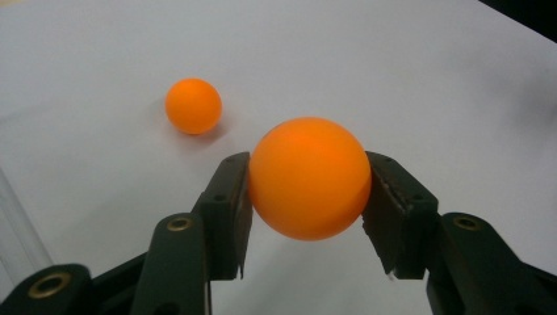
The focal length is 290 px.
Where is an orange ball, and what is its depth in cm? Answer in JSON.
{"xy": [310, 167], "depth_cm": 6.8}
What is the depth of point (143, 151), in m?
0.204
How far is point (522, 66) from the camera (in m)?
0.358
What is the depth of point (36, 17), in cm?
24.7
